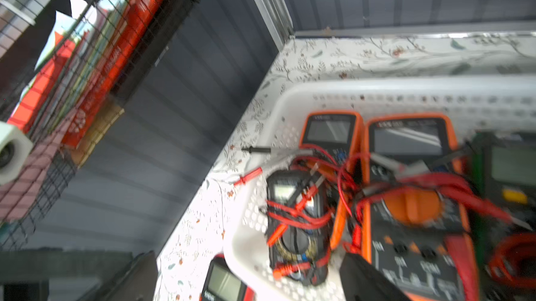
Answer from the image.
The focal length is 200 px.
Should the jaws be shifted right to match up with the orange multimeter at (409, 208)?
yes
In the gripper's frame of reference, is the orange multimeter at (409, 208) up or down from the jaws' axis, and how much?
down: 0.049 meters
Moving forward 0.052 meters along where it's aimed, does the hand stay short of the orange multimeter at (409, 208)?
yes
